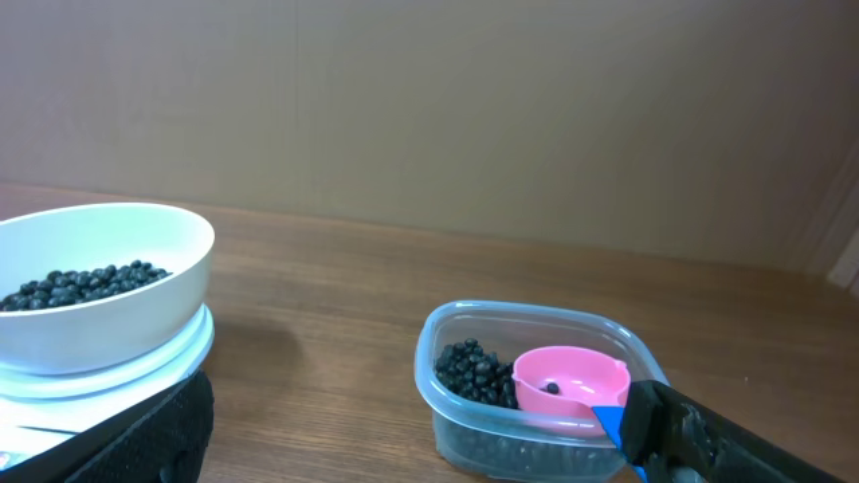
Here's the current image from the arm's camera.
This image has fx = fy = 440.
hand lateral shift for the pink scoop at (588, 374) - 11.7 centimeters to the right.
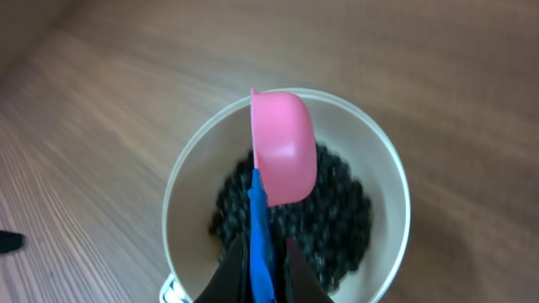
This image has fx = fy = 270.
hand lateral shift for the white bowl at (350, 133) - 6.2 centimeters to the right.
